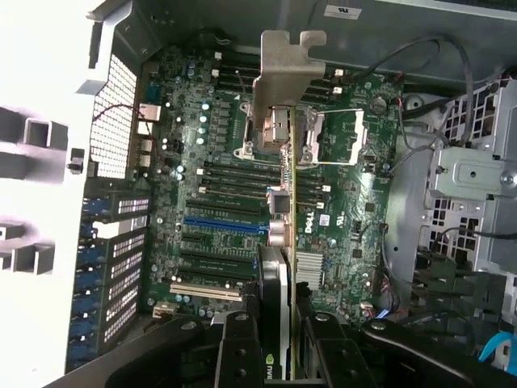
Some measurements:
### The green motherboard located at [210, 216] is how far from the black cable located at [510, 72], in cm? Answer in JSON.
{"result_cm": 37.0}

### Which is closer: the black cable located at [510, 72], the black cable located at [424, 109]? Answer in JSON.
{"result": "black cable located at [510, 72]"}

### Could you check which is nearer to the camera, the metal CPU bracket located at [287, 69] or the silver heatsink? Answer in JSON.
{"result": "metal CPU bracket"}

